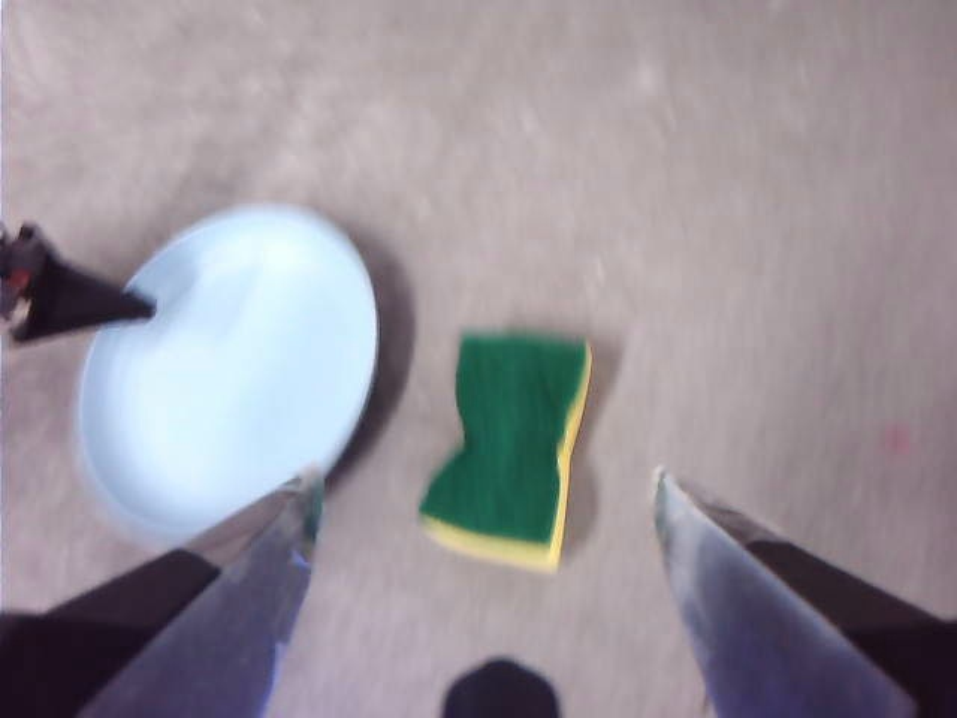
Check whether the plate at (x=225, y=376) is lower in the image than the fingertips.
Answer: No.
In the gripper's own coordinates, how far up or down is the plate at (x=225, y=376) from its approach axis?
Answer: The up/down move of the end effector in its own frame that lines it up with the plate at (x=225, y=376) is 9.2 centimetres down.
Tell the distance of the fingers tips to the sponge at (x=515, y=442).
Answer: Close to 17.8 centimetres.
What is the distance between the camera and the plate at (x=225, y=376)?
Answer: Roughly 42.3 centimetres.
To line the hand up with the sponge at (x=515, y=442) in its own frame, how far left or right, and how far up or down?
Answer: It's 1.2 centimetres right and 7.7 centimetres down in the gripper's frame.
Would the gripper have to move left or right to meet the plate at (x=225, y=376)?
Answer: I'd say left.
